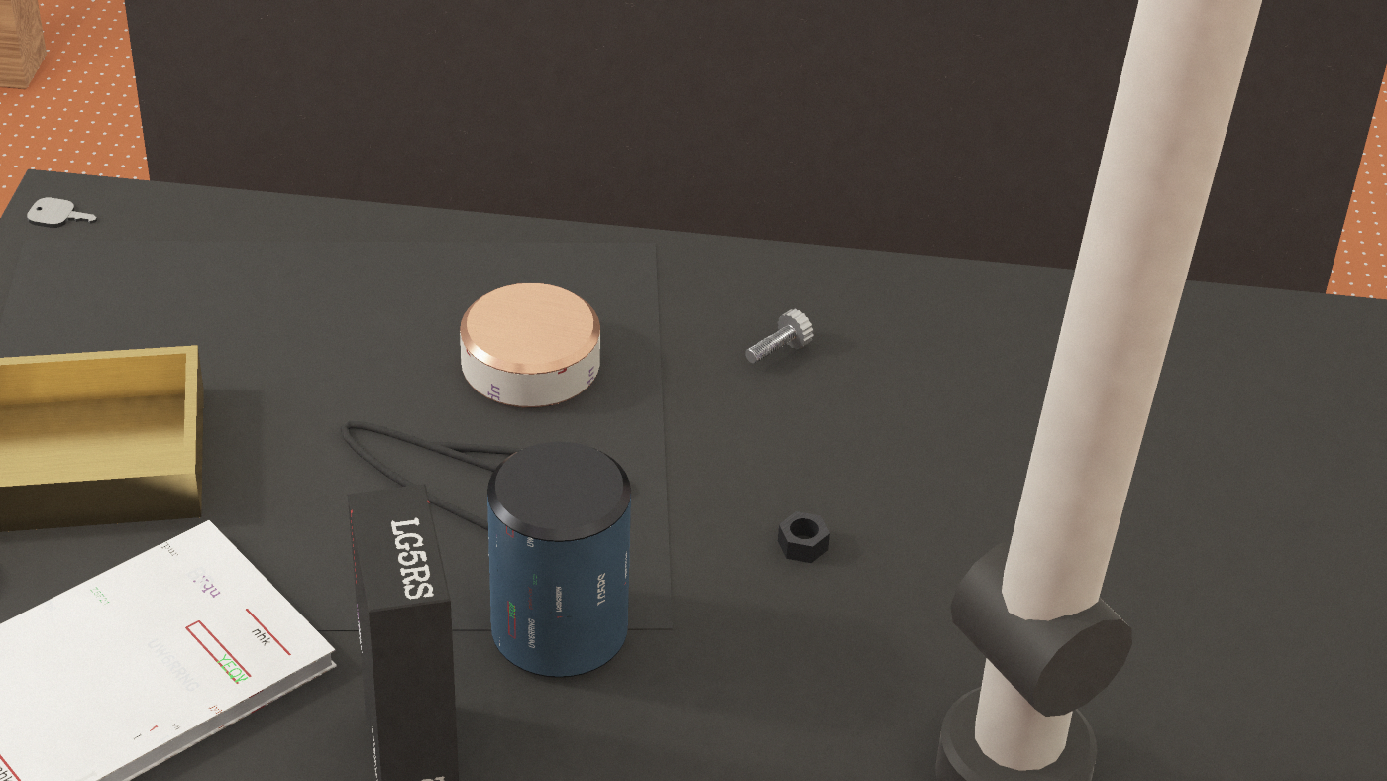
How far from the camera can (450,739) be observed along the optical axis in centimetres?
115.3

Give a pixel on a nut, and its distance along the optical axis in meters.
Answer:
(804, 528), 1.355 meters

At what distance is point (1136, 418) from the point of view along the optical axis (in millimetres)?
1046

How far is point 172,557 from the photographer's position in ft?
4.29

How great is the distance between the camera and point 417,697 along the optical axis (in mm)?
1128

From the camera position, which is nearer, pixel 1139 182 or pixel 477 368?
pixel 1139 182

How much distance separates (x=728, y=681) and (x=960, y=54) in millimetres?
651

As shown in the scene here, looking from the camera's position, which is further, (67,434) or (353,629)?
(67,434)

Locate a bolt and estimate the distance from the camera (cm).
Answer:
(787, 333), 147.0 cm

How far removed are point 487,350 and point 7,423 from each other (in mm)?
286

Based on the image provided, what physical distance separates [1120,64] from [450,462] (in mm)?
639

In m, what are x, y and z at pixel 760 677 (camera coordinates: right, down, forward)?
(0.036, 0.154, 1.275)

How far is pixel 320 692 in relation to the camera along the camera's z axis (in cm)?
125.6

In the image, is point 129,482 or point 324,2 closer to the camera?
point 129,482

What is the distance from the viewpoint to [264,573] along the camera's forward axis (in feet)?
4.33

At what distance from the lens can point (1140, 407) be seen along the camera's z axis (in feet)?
3.42

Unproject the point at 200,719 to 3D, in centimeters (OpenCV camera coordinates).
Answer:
(-25.4, 16.9, 122.1)

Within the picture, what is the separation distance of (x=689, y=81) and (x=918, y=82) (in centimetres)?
17.3

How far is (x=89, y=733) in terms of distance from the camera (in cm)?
121.1
